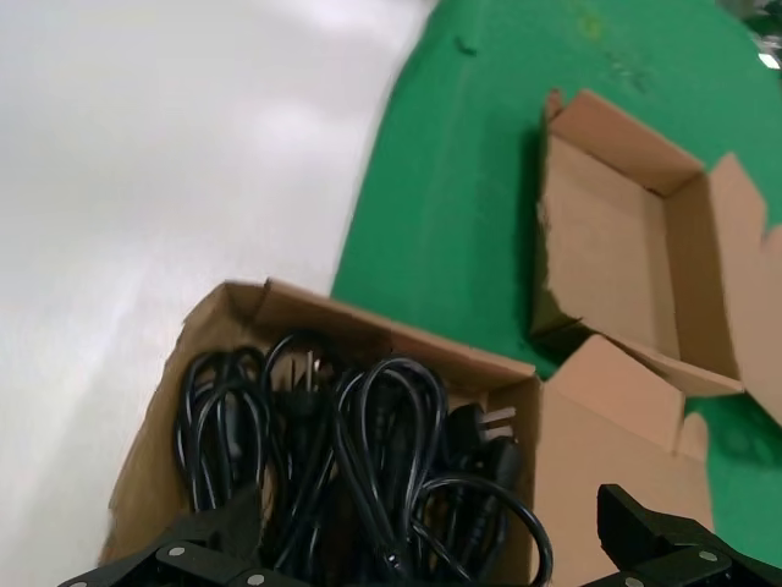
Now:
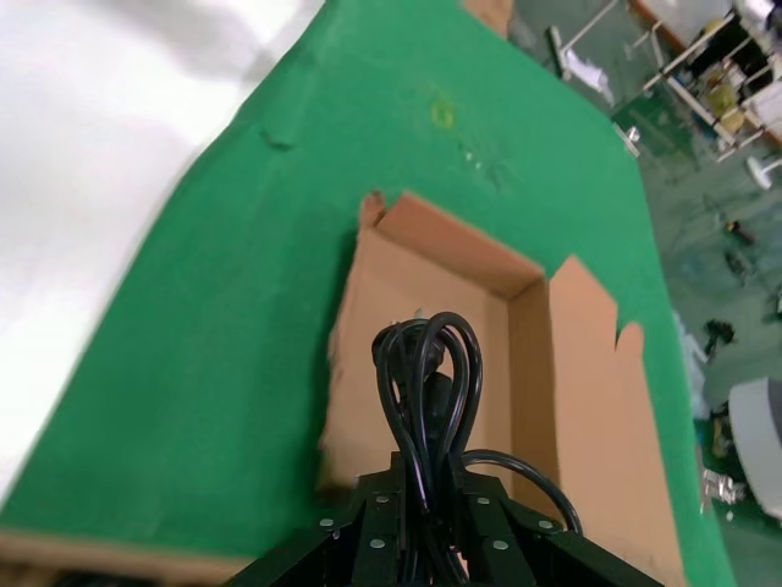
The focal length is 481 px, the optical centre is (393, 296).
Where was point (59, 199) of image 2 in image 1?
[316, 95]
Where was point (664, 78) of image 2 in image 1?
out of view
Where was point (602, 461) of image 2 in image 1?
[762, 340]
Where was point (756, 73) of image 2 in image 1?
out of view
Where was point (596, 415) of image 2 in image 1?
[754, 300]
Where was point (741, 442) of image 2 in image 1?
out of view
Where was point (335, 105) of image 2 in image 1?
[500, 17]
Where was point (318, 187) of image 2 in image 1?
[497, 91]
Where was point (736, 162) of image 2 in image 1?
out of view
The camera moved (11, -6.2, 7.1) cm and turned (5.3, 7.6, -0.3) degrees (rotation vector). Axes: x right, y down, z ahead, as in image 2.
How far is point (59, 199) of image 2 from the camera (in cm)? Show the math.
Match in image 1: (316, 95)
Lens distortion: small
Without the rotation = (316, 95) rotated by (-5.3, -7.6, 0.3) degrees = (253, 140)
Shift in x = 253 − 59 = 194 px
Pixels from centre = 253 − 393 = -140 px
Depth = (focal length × move right − pixels from centre × move ahead) ÷ shift = (481 × 11 − (-140) × 7.1) ÷ 194 = (5291 − (-994)) ÷ 194 = 6285 ÷ 194 = 32.4 cm
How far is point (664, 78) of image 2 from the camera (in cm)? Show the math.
Match in image 1: out of view, so can't triangulate
Depth ≈ 397.6 cm
